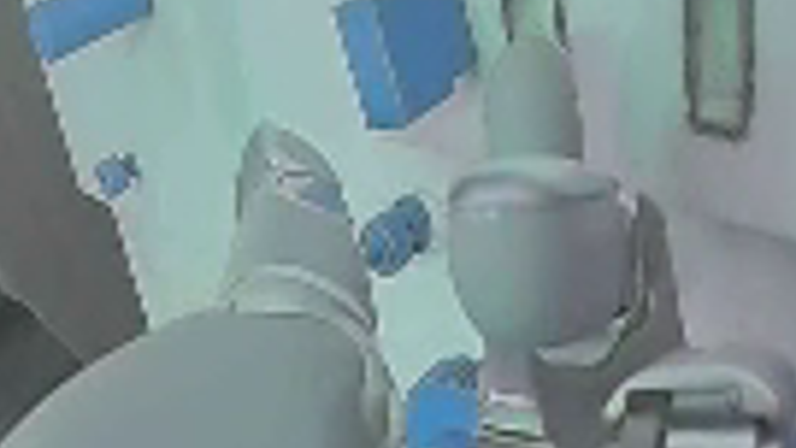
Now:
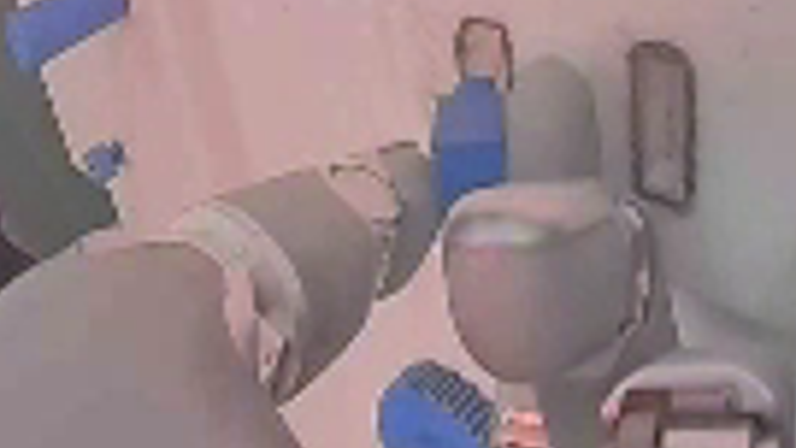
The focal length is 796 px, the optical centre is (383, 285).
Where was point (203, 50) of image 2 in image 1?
[227, 45]
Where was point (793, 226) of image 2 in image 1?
out of view
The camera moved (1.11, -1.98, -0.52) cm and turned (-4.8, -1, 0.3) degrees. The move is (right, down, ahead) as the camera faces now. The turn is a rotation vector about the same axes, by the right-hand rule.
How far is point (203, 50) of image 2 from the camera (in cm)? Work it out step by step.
In image 1: (227, 45)
Lens distortion: too large to triangulate
Depth by eye ≈ 23.1 cm
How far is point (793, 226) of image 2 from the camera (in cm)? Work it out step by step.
In image 1: out of view, so can't triangulate
Depth by eye ≈ 11.2 cm
